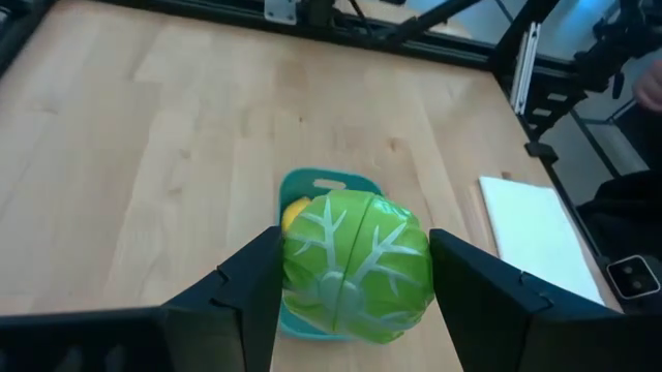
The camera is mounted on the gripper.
[INFO] depth of the spot at x=451, y=320: 92 mm
[INFO] depth of the spot at x=288, y=23: 546 mm
[INFO] depth of the spot at x=431, y=227: 403 mm
[INFO] depth of the spot at x=222, y=285: 69 mm
[INFO] depth of the spot at x=591, y=124: 2454 mm
[INFO] depth of the spot at x=258, y=331: 72 mm
[INFO] range to the spot at x=289, y=237: 99 mm
